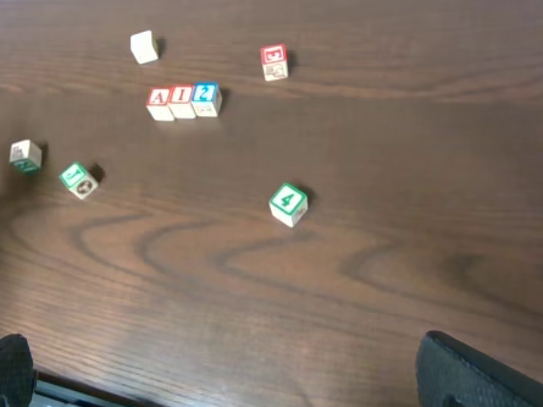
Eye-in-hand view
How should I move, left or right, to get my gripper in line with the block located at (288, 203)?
Hmm, right.

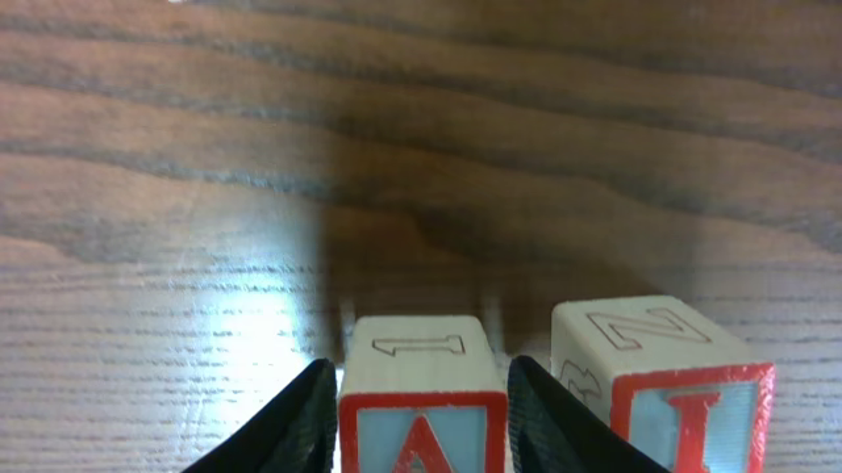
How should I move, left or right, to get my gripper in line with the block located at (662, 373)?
Hmm, right.

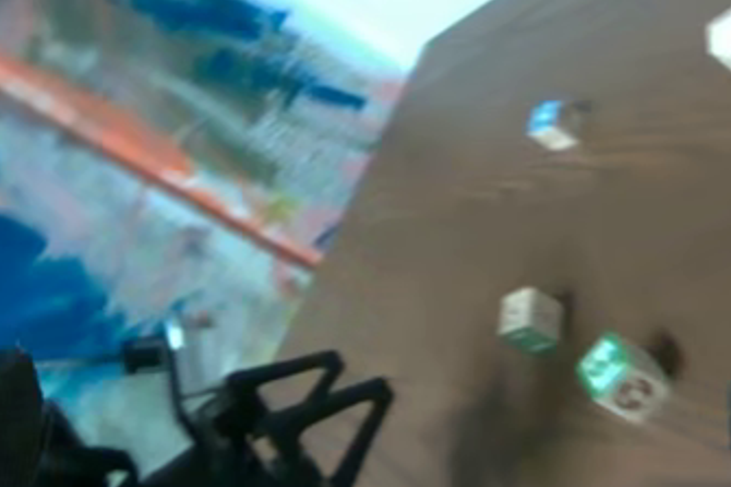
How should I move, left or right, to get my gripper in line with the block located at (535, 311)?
Hmm, right.

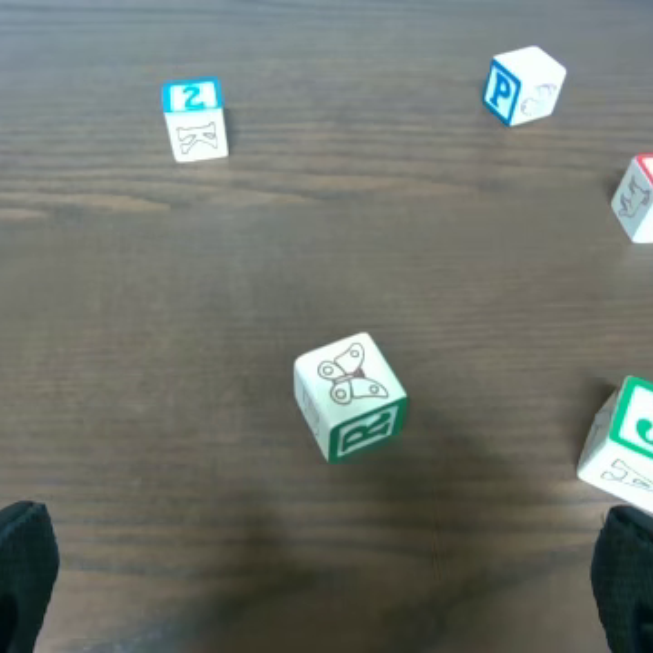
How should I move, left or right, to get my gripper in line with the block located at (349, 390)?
Hmm, right.

